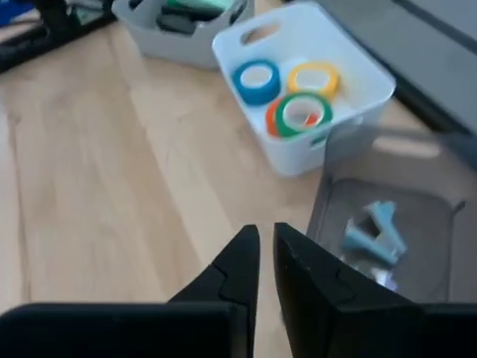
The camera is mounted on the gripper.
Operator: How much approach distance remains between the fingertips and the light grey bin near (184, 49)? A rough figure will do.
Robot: 16in
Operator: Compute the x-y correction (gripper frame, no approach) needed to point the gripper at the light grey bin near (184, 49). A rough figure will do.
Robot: left by 3in; up by 3in
